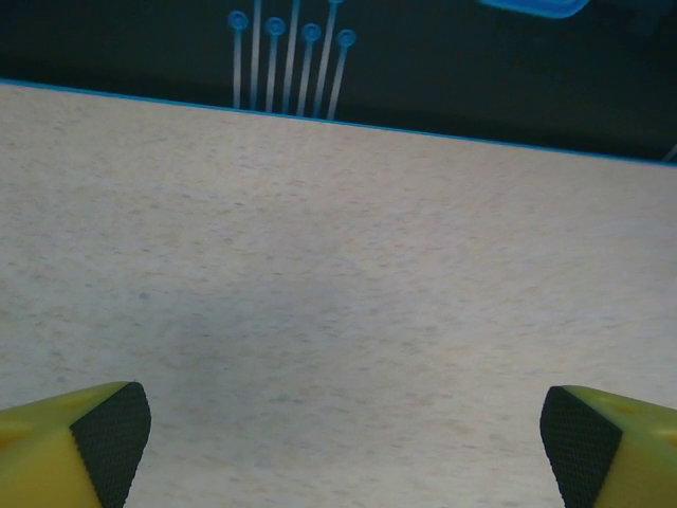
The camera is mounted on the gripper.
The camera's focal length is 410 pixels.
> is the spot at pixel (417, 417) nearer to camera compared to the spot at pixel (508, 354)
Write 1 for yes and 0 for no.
1
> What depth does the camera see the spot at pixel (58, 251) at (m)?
Around 0.297 metres.
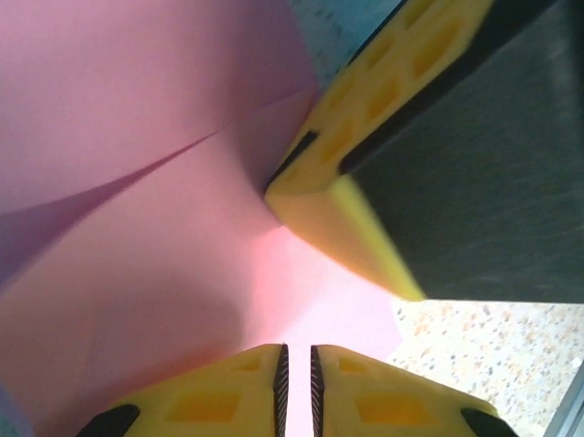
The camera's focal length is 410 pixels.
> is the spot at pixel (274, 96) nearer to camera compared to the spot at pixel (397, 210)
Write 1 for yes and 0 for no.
0
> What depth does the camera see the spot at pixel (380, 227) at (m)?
Around 0.070 metres.
